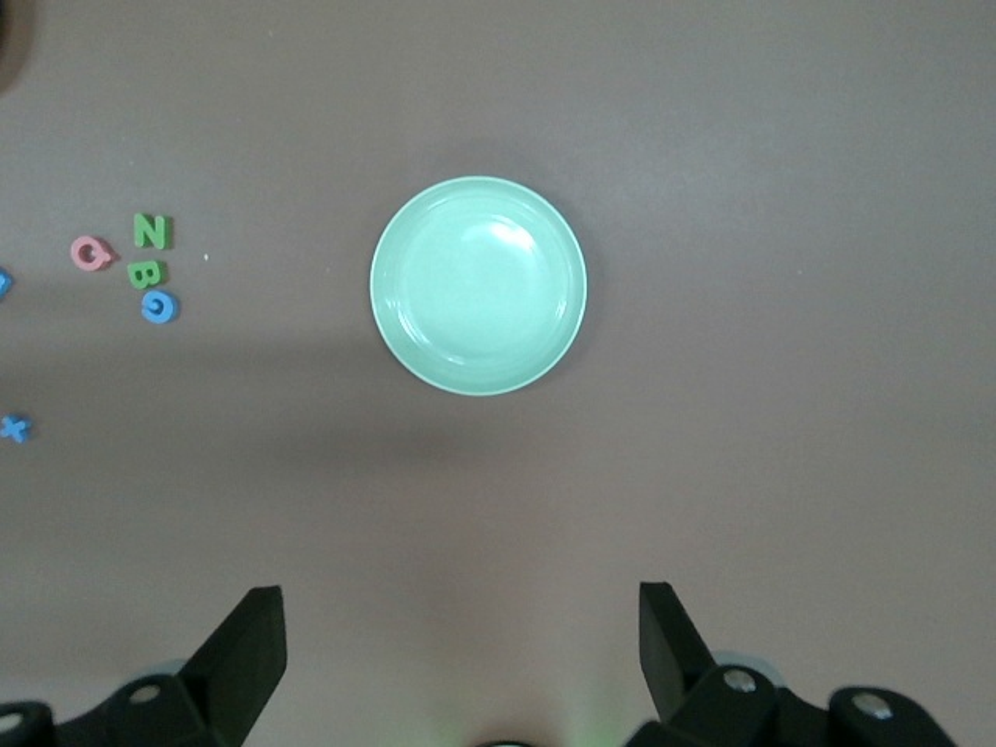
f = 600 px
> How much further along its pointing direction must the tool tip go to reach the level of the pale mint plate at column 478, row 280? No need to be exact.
Roughly 16 in ahead of the tips.
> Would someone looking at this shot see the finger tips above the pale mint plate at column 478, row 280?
No.
